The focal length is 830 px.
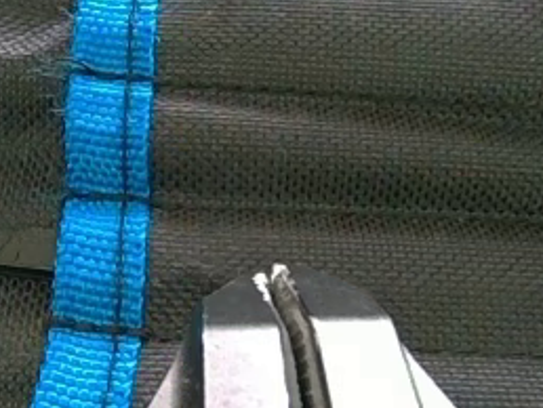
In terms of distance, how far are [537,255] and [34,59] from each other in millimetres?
75

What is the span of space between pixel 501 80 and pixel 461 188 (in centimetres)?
1.6

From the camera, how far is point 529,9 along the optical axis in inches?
4.74

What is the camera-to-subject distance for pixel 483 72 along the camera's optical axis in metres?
0.116

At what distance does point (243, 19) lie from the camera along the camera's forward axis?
118 mm

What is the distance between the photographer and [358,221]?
114 mm

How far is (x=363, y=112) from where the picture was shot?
4.48 inches

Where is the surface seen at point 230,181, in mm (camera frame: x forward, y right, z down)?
(112, -6, -3)

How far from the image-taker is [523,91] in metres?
0.116

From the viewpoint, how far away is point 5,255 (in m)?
0.105

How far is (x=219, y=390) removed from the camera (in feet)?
0.224

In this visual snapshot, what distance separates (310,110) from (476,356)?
3.9cm

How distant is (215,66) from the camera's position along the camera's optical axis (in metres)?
0.116

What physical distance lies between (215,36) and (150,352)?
0.046 metres

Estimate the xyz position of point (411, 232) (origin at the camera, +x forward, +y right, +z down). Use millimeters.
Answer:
(113, 19, 4)

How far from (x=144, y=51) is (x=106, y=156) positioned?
0.054 feet

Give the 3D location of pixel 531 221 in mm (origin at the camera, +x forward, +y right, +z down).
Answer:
(115, 35, 3)
